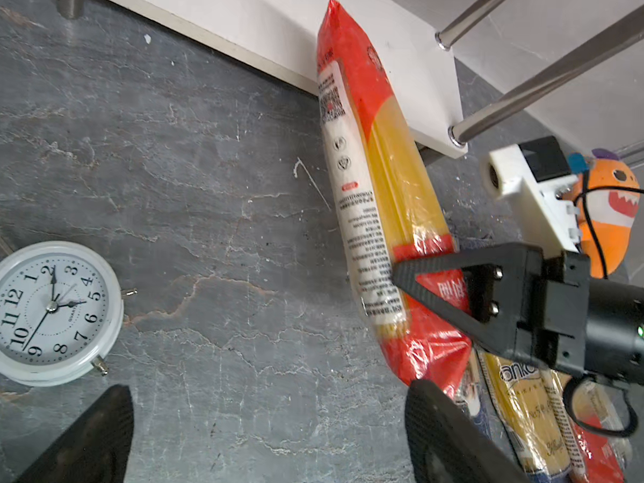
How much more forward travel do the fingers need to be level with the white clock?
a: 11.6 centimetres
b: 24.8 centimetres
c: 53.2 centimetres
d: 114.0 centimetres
a: 11.6 centimetres
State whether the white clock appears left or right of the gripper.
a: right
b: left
b: left
